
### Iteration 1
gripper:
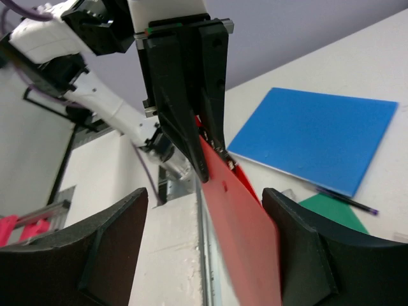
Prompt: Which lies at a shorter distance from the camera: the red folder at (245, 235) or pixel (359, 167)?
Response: The red folder at (245, 235)

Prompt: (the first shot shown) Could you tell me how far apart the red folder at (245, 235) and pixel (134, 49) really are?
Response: 28.2 inches

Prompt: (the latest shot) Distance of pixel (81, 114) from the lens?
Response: 77.8 inches


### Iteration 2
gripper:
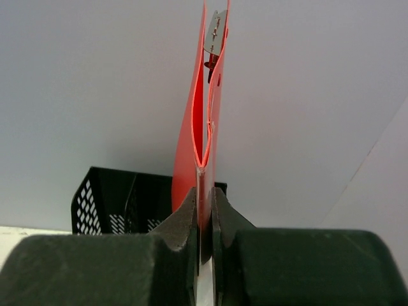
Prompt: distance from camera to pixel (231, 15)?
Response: 13.3 inches

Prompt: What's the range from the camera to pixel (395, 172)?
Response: 16.8 inches

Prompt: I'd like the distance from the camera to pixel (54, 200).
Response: 22.2 inches


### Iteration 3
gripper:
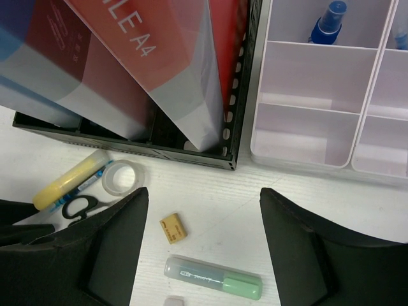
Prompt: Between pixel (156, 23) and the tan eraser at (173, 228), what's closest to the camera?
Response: Pixel (156, 23)

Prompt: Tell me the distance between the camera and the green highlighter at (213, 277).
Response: 11.5 inches

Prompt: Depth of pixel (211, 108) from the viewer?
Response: 6.3 inches

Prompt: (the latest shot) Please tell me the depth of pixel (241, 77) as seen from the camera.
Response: 9.9 inches

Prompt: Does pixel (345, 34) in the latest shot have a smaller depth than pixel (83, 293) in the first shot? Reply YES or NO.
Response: NO

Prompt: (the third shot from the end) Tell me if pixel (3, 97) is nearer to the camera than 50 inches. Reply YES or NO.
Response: NO

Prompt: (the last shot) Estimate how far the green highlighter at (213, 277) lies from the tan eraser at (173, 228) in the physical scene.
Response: 2.9 inches

